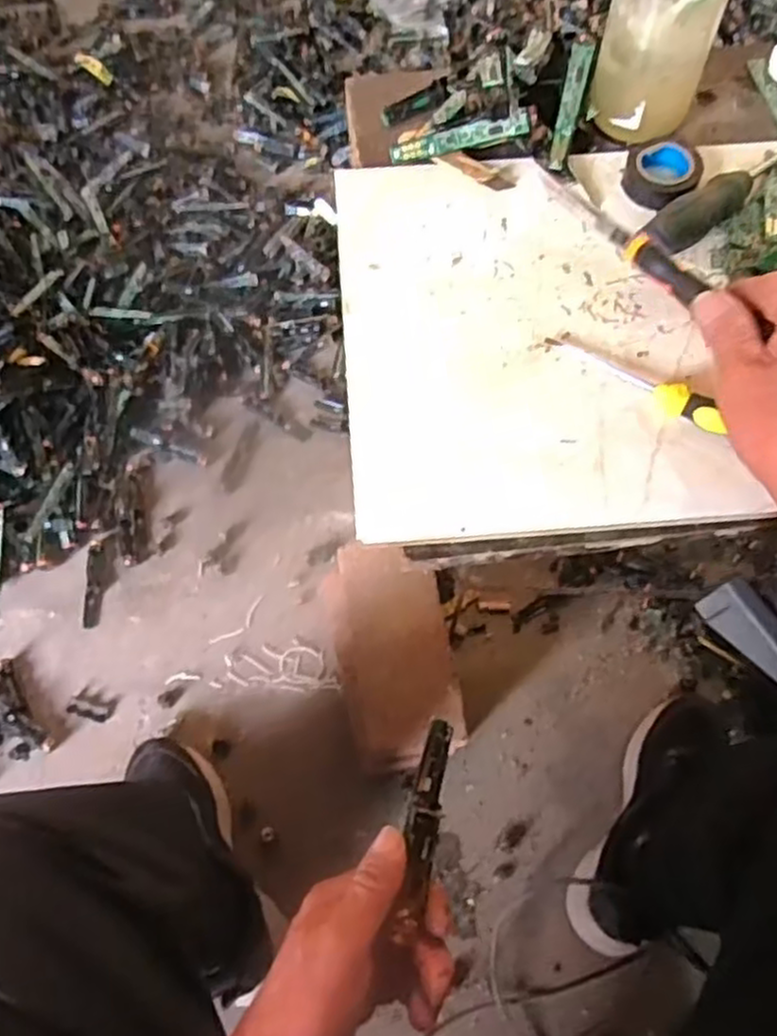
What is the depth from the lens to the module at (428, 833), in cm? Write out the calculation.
Edges: (436, 719), (410, 916)
Physical size across the view ≈ 10.2 cm
Apparent size = √((436 − 410)² + (916 − 719)²) = 199 px
Focal length ≈ 740 px
Distance from the camera = focal length × physical size / apparent size = 740 × 10.2 / 199 = 37.9 cm
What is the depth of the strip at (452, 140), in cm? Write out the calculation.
Edges: (390, 157), (530, 122)
Physical size across the view ≈ 10.3 cm
Apparent size = √((530 − 390)² + (157 − 122)²) = 144 px
Distance from the camera = focal length × physical size / apparent size = 740 × 10.3 / 144 = 52.9 cm
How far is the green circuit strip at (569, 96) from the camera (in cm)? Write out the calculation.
Edges: (585, 39), (556, 171)
Physical size across the view ≈ 9.8 cm
Apparent size = √((585 − 556)² + (171 − 39)²) = 135 px
Distance from the camera = focal length × physical size / apparent size = 740 × 9.8 / 135 = 53.7 cm
